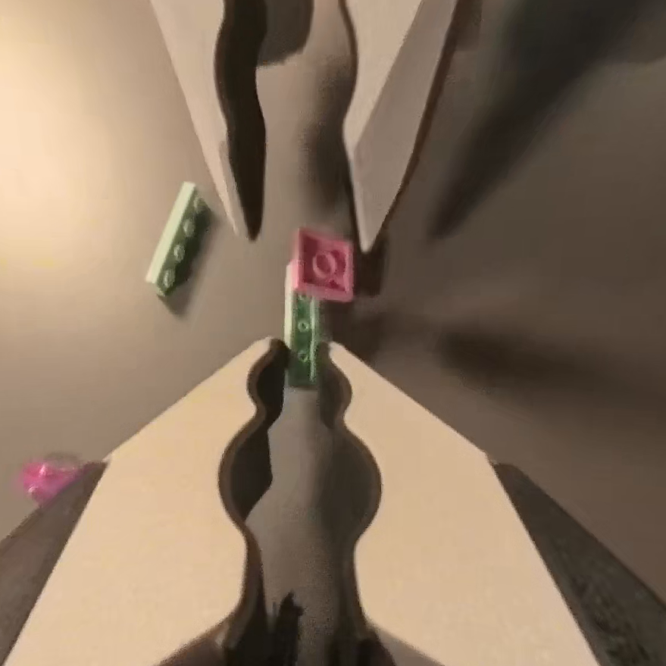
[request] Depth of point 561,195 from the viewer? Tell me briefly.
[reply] 17.8cm from the camera.
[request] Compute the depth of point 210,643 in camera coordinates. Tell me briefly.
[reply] Somewhere near 6.4cm.
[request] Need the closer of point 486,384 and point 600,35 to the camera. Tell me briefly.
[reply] The nearer one is point 486,384.
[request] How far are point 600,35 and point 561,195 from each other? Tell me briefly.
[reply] I'd say 5.7cm.
